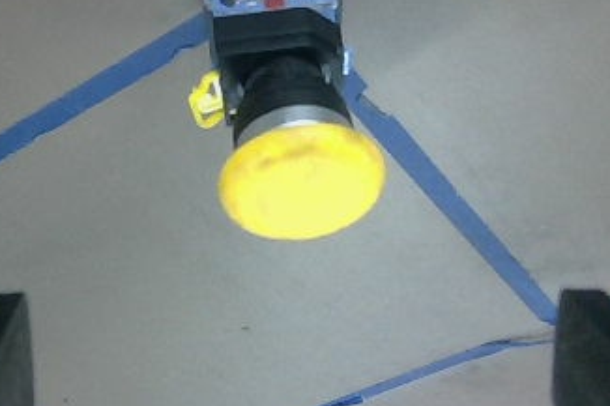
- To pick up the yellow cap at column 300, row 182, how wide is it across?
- around 0.037 m
